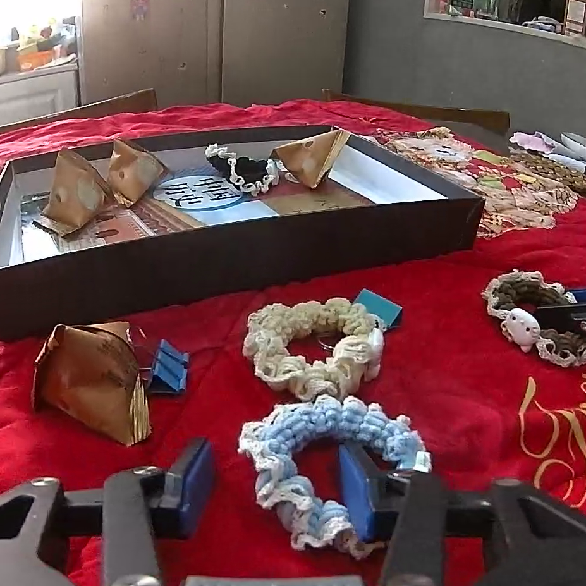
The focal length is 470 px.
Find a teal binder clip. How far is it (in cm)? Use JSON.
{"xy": [379, 306], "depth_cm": 24.2}
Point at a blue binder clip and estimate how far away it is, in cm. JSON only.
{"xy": [167, 366], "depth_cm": 19.8}
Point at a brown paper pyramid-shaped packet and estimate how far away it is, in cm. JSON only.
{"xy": [91, 379], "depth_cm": 16.4}
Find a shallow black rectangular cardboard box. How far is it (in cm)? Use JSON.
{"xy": [218, 253], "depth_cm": 23.7}
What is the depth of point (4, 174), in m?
0.31
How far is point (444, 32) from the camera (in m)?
1.13
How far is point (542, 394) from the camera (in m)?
0.20
